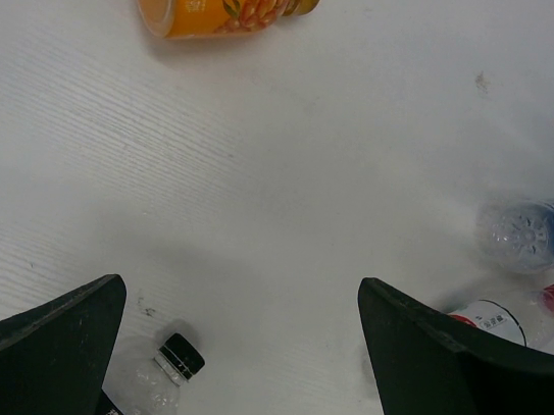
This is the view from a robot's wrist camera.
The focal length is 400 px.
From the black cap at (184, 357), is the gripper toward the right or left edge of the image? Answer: Right
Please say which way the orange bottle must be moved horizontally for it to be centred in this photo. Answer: Right
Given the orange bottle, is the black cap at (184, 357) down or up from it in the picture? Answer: Down
